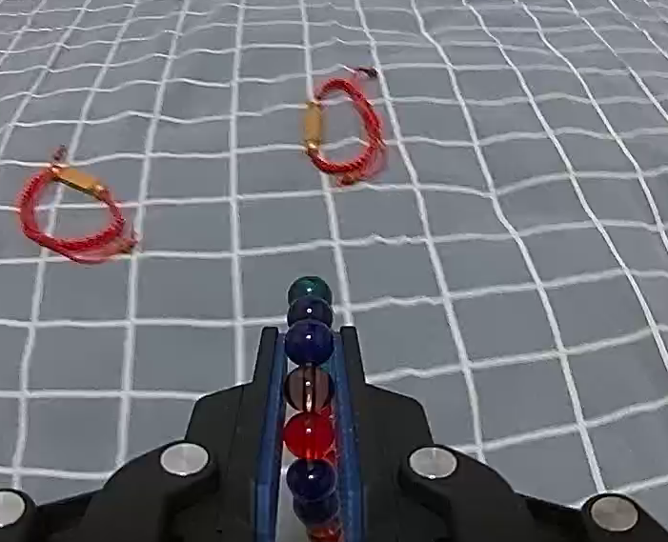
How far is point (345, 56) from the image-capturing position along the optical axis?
15.25 inches

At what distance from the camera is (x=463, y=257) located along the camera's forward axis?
28.6 centimetres

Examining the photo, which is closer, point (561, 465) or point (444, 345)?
point (561, 465)

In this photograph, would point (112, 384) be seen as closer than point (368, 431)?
No

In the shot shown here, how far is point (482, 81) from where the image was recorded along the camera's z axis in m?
0.38

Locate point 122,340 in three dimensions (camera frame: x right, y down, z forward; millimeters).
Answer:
(-94, 33, 251)

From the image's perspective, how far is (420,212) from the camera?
30.4cm

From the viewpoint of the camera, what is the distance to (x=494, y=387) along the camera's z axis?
246 millimetres

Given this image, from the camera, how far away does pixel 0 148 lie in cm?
31.7

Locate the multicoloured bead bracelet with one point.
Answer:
(311,336)

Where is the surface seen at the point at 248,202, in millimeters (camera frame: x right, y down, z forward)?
(-44, -35, 302)

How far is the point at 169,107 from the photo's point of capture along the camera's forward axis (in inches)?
13.62

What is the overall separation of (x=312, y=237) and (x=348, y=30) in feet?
0.68

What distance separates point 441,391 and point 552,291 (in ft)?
0.26

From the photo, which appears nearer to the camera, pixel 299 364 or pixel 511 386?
pixel 299 364

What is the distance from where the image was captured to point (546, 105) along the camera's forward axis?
358 mm

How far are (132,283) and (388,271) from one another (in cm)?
12.1

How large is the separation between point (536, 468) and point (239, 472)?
0.597ft
